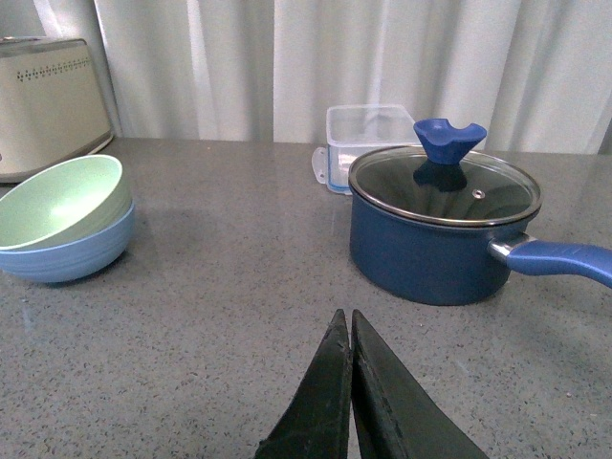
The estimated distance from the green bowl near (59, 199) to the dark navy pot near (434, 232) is 38.1cm.
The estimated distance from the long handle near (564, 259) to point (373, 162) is 19.1cm.
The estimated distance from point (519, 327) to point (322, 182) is 32.7cm.
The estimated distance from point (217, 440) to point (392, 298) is 18.5cm.
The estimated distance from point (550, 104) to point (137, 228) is 68.3cm.
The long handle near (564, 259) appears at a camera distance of 24.5cm.
